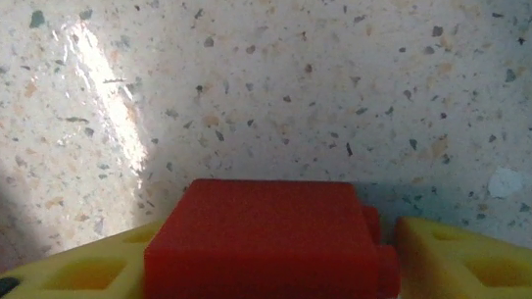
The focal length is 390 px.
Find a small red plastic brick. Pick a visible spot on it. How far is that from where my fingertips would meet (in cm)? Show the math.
Where the fingertips would meet: pixel (291, 236), depth ≈ 9.3 cm
Small red plastic brick: pixel (246, 252), depth ≈ 6.3 cm
Forward = object depth - fingertip depth = 6.3 - 9.3 = -3.0 cm
Right of the fingertips ≈ -0.8 cm
Down from the fingertips ≈ -0.9 cm
Straight-line distance = √(forward² + right² + down²) = √((-3.0)² + (-0.8)² + (-0.9)²) = 3.2 cm
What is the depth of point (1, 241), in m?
0.097
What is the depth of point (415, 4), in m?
0.085
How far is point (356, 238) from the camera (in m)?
0.067
